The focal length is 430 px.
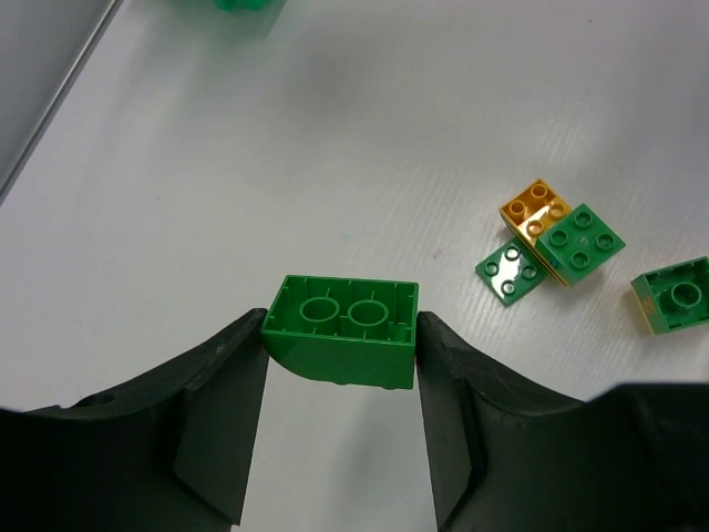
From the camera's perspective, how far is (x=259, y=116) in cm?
36.9

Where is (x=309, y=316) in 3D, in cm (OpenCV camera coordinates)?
(-1.6, 1.5, 14.2)

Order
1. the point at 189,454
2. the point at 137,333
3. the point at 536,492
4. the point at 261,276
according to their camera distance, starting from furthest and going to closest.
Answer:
1. the point at 137,333
2. the point at 261,276
3. the point at 189,454
4. the point at 536,492

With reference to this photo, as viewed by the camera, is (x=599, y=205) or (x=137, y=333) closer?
(x=599, y=205)

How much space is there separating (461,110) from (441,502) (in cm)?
28.0

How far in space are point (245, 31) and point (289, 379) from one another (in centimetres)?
31.8

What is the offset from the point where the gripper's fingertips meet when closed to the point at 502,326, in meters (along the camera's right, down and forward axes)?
(0.098, 0.018, 0.124)

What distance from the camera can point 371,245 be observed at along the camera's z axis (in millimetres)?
312

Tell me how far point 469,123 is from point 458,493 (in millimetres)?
279

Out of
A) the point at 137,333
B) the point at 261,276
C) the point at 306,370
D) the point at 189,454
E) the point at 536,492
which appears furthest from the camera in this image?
the point at 137,333

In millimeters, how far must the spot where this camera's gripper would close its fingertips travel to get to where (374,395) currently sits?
153

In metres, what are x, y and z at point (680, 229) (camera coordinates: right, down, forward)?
(0.194, -0.025, 0.256)

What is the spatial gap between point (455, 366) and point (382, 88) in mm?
297

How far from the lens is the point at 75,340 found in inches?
14.63

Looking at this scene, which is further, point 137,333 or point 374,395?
point 137,333

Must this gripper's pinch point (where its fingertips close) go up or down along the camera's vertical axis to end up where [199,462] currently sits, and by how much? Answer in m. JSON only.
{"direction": "down", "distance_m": 0.022}

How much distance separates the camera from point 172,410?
2.93 inches

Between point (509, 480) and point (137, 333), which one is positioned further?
point (137, 333)

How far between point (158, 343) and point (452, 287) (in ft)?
0.770

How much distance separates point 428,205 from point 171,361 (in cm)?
23.7

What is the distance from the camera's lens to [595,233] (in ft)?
0.744

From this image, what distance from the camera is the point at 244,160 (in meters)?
0.363

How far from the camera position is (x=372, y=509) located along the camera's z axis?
0.889 ft

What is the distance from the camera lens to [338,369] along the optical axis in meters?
0.133

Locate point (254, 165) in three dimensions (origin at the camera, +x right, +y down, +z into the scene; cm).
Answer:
(-8.6, -8.8, 35.9)

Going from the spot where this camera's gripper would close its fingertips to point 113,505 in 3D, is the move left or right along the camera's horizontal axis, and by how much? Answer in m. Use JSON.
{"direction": "left", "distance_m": 0.029}

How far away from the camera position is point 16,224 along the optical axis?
429mm
